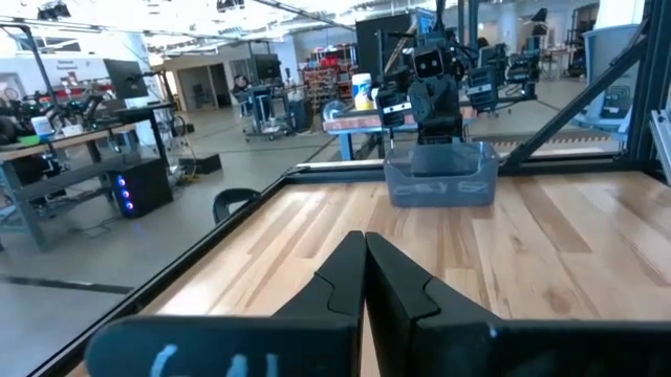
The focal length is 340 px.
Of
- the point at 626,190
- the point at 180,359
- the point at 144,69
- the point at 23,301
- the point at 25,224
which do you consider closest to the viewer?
the point at 180,359

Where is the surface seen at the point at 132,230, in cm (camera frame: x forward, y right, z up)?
(317.8, -193.7, -37.1)

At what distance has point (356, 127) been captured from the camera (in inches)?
75.38

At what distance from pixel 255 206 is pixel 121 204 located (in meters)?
3.462

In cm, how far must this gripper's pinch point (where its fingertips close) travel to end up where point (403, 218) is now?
47.9

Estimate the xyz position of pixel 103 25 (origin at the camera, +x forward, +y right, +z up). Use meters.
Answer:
(4.250, -2.972, 2.106)

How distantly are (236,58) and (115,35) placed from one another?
1536 mm

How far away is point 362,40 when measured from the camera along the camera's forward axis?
2.663m

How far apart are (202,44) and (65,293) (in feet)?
12.589

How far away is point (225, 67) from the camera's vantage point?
5.082m

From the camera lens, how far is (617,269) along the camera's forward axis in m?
0.376

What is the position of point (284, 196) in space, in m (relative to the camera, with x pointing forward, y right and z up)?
(0.767, -0.120, -0.011)

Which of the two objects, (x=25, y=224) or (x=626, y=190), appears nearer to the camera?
(x=626, y=190)

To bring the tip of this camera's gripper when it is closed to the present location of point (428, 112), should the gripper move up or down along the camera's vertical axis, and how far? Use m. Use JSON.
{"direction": "up", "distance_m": 0.141}

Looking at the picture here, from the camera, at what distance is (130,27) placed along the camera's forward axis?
4.474m

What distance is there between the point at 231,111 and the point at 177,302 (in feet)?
17.975

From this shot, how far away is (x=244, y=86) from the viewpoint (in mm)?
5078

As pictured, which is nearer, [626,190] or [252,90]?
[626,190]

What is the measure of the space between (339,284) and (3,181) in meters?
4.192

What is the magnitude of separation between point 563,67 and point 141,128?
4993 millimetres

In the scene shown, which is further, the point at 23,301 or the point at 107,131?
the point at 107,131

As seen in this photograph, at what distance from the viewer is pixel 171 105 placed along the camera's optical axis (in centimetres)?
422.3

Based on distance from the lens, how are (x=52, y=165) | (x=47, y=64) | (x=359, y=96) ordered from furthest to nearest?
(x=47, y=64) → (x=52, y=165) → (x=359, y=96)

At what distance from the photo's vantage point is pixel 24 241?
329.6cm

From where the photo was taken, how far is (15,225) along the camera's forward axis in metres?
3.253

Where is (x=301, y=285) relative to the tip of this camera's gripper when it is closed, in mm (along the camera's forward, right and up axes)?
(320, -56, -100)

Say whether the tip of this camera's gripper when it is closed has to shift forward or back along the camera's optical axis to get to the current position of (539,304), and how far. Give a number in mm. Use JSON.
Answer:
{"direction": "forward", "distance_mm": 232}
